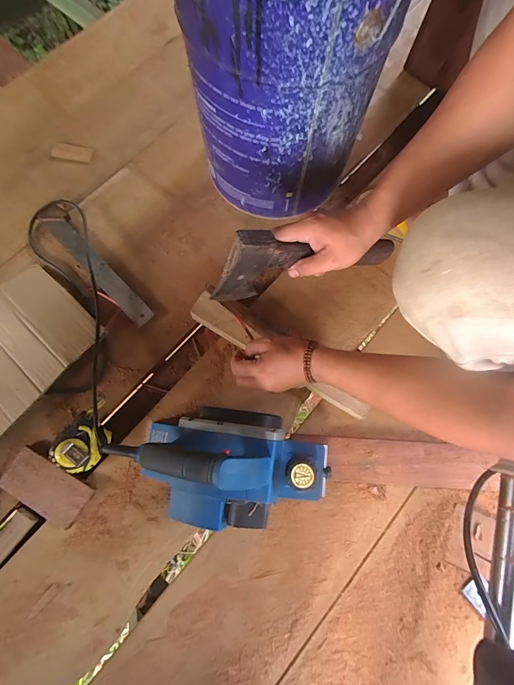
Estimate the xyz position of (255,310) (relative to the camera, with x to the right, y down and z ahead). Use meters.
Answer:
(-0.002, -0.056, 0.550)

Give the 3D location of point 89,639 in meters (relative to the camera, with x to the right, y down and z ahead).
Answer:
(-0.231, 0.410, 0.436)

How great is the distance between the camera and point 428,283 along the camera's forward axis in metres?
0.25

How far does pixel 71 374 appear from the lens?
1.726 feet

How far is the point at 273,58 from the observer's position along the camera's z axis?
13.13 inches

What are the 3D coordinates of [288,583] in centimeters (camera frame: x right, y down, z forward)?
(4.6, 34.9, 45.7)

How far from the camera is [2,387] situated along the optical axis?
50.5cm

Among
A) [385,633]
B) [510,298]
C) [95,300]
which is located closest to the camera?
[510,298]

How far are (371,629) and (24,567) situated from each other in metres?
0.50

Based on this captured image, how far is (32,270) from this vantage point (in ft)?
1.86

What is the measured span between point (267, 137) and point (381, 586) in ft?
2.15

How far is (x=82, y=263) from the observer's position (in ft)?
1.87

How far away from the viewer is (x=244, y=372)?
453mm

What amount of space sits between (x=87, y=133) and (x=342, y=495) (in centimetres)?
83.9

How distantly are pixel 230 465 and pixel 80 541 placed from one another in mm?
305

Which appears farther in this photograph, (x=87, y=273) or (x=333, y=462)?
(x=87, y=273)

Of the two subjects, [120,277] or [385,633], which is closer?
[385,633]

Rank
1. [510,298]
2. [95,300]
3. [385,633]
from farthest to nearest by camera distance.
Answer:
[95,300] > [385,633] > [510,298]

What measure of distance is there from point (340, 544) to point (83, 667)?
38.8 centimetres

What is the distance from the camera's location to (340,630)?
1.461ft

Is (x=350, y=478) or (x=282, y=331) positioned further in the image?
(x=282, y=331)

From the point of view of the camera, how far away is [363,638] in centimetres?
44.2

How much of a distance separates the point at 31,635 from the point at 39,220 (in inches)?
25.94
